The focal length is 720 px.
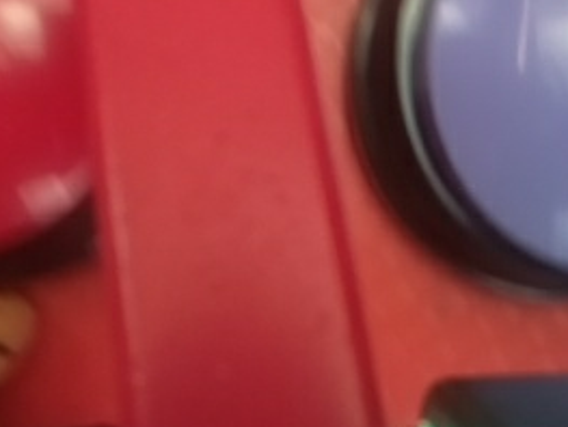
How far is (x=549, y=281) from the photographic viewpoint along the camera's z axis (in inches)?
5.32

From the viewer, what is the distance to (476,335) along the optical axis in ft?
0.502

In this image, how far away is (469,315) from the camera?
0.501 feet

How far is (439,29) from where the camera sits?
120 mm

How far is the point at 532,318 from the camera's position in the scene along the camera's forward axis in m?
0.153

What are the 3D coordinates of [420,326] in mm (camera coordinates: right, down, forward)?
(29, 24, 152)

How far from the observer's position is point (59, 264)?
0.486ft

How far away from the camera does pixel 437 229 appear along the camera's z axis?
0.140 metres

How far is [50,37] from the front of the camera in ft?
0.361

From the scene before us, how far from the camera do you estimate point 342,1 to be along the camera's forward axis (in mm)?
147
